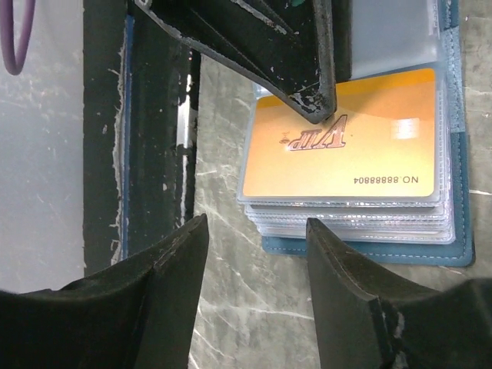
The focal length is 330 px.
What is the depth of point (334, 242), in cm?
10.9
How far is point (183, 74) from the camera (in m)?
0.224
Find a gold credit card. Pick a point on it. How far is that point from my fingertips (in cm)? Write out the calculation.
Where the fingertips would meet: at (255, 224), depth ~ 14.9 cm
Gold credit card: at (360, 155), depth ~ 14.0 cm
Ahead = object depth - fingertip depth = 14.0 - 14.9 = -0.9 cm
Right of the fingertips ~ 4.5 cm
Down from the fingertips ~ -3.0 cm
Straight-line distance = sqrt(ahead**2 + right**2 + down**2) = sqrt((-0.9)**2 + 4.5**2 + (-3.0)**2) = 5.5 cm
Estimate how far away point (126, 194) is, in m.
0.260
